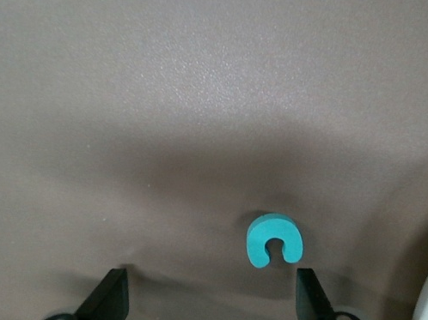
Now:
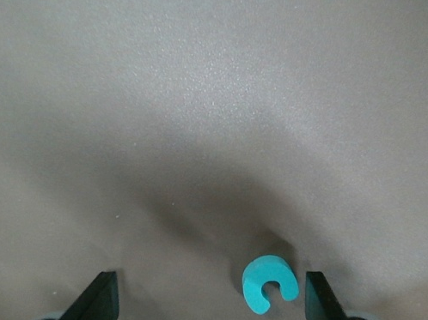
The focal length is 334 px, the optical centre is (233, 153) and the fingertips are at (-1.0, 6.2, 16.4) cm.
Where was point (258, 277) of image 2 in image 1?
[263, 231]
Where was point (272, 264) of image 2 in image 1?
[277, 222]
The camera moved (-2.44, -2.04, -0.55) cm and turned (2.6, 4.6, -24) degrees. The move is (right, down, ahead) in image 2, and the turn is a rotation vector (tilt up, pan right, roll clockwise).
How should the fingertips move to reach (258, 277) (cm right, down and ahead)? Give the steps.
In image 1: (263, 231)
Lens distortion: small
With the camera's turn undone = (263, 231) rotated by (-2.6, -4.6, 24) degrees = (199, 247)
Shift in x = 199 − 258 = -59 px
Pixels from centre = 199 − 233 = -34 px
Depth = (focal length × move right − pixels from centre × move ahead) / shift = (334 × (-2.44) − (-34) × (-0.55)) / (-59) = (-814.96 − 18.7) / (-59) = -833.66 / (-59) = 14.1 cm
Right of the camera = (x − centre x) × depth / focal length = (258 − 233) × 14.1 / 334 = 1.1 cm
Down from the camera = (y − centre y) × depth / focal length = (277 − 153) × 14.1 / 334 = 5.2 cm
Offset = (right, down, depth) − fingertips = (1.1, 5.2, 14.1) − (-1.0, 6.2, 16.4) = (2.1, -1.0, -2.3) cm
Is that point where the fingertips would close? maybe
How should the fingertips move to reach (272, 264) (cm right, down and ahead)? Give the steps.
In image 1: (277, 222)
Lens distortion: small
With the camera's turn undone = (277, 222) rotated by (-2.6, -4.6, 24) degrees = (216, 244)
Shift in x = 216 − 272 = -56 px
Pixels from centre = 216 − 233 = -17 px
Depth = (focal length × move right − pixels from centre × move ahead) / shift = (334 × (-2.44) − (-17) × (-0.55)) / (-56) = (-814.96 − 9.35) / (-56) = -824.31 / (-56) = 14.7 cm
Right of the camera = (x − centre x) × depth / focal length = (272 − 233) × 14.7 / 334 = 1.7 cm
Down from the camera = (y − centre y) × depth / focal length = (264 − 153) × 14.7 / 334 = 4.9 cm
Offset = (right, down, depth) − fingertips = (1.7, 4.9, 14.7) − (-1.0, 6.2, 16.4) = (2.7, -1.3, -1.7) cm
Is that point where the fingertips would close? maybe
